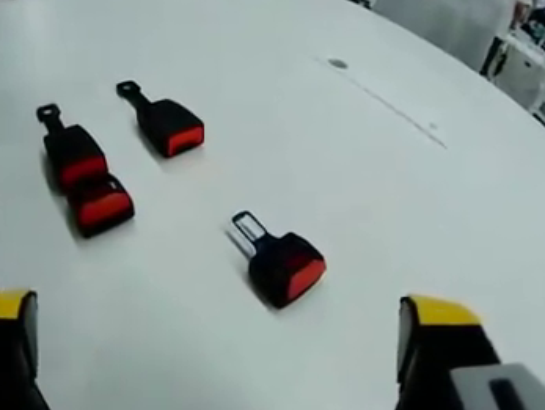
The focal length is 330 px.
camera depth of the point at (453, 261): 33.4cm
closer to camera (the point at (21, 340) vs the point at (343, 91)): the point at (21, 340)
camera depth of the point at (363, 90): 53.6cm
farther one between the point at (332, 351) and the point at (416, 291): the point at (416, 291)
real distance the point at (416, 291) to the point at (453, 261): 7.5cm
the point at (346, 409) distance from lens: 21.4cm
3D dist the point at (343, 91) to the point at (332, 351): 40.4cm
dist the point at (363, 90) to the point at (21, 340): 57.0cm
